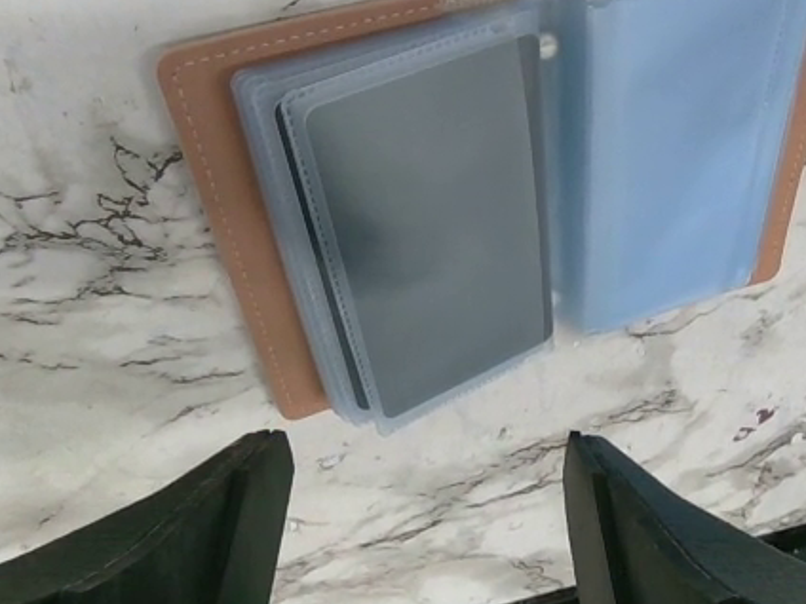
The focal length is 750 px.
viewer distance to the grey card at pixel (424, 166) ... 15.8 cm.
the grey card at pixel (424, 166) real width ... 5.0 cm.
